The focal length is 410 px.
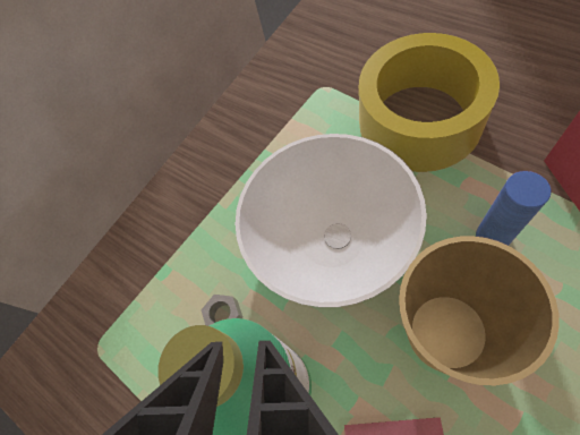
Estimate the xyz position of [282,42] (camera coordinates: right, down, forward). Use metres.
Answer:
(-0.008, -0.182, 0.429)

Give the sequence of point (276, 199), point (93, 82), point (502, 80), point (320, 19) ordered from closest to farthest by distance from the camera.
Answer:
point (276, 199) < point (502, 80) < point (320, 19) < point (93, 82)

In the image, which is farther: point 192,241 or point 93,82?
point 93,82

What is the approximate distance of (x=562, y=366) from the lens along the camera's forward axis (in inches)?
10.51

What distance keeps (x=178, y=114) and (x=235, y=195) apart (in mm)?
406

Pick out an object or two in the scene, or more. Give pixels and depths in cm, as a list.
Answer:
- nut [216, 304]: 31.3 cm
- cylinder [514, 206]: 24.3 cm
- coin [338, 236]: 32.3 cm
- bowl [321, 199]: 34.0 cm
- bottle [233, 366]: 15.3 cm
- cup [478, 310]: 28.1 cm

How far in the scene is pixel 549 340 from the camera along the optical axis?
20.0 cm

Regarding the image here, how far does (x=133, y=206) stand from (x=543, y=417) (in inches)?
13.70

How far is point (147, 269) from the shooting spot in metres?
0.34

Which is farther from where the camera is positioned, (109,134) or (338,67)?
(109,134)

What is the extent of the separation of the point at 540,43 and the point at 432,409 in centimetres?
33.1

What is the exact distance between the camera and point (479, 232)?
30.1cm

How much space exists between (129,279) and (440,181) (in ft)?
0.88

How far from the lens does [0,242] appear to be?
21.29 inches

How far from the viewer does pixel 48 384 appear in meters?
0.32

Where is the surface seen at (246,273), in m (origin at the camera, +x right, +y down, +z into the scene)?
(-0.035, 0.045, 0.329)

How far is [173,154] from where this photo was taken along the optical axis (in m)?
0.39

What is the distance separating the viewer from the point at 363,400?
0.28 meters
